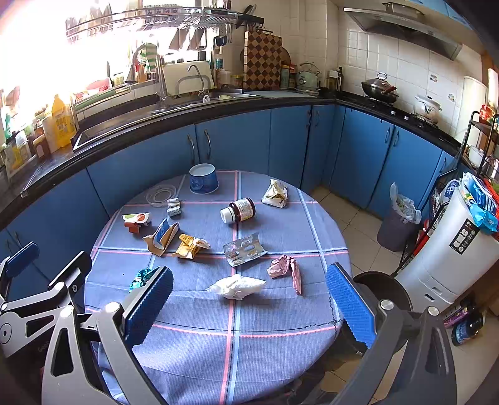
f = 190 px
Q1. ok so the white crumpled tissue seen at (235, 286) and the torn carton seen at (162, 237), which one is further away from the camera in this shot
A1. torn carton

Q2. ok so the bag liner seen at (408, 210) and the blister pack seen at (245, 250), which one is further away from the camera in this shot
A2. bag liner

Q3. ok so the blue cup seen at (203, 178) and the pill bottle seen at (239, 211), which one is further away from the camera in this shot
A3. blue cup

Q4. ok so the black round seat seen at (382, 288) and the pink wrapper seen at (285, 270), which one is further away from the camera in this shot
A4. black round seat

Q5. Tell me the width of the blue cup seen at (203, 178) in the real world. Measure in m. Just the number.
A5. 0.074

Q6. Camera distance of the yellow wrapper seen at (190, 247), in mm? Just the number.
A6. 349

